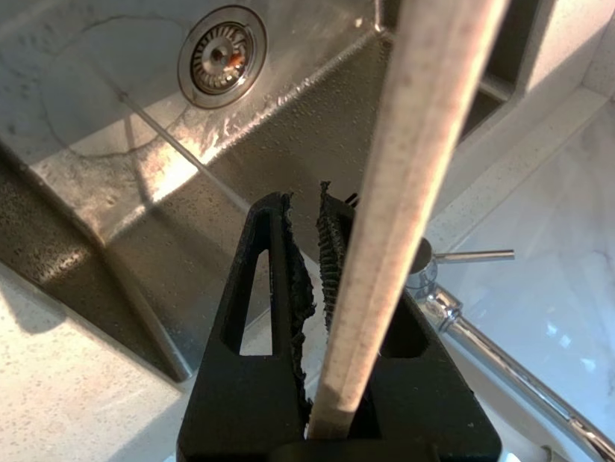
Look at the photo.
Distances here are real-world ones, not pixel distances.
**Question:** need distance pixel 528,419 to pixel 500,157
**Answer:** Around 0.332 metres, point to point.

**Question:** distance camera pixel 500,157
**Answer:** Around 0.661 metres.

**Question:** Could you tell me how far apart pixel 547,66 and pixel 531,376 really are?
**Answer:** It's about 0.350 metres.

**Question:** Give me the range from the camera to pixel 531,376.
**Answer:** The camera is 0.480 metres from pixel 531,376.

